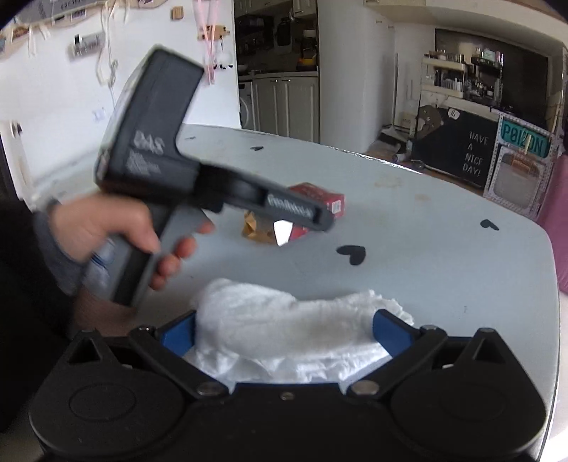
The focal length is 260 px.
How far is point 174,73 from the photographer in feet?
0.35

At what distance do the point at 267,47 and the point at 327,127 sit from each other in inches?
65.41

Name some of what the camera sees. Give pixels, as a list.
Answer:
- crumpled white tissue (291,331)

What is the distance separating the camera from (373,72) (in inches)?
66.16

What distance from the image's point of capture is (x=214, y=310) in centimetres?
11.9

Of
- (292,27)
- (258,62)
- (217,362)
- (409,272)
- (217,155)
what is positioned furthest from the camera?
(258,62)

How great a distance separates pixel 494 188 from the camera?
1340 millimetres

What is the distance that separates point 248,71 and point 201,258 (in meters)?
3.23

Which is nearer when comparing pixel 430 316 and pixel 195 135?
pixel 430 316

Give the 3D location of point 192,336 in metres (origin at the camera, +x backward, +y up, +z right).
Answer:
(-0.113, -0.041, -0.045)

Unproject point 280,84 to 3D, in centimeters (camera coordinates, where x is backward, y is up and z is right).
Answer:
(-226.9, 160.7, -9.1)

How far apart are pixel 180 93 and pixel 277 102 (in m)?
2.70

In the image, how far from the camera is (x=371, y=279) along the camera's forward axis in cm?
20.1

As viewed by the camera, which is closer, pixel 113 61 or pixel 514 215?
pixel 514 215

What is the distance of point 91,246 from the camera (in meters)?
0.12

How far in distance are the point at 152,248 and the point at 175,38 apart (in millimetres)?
1139

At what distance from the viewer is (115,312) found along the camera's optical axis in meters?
0.16

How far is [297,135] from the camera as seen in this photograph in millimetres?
2454
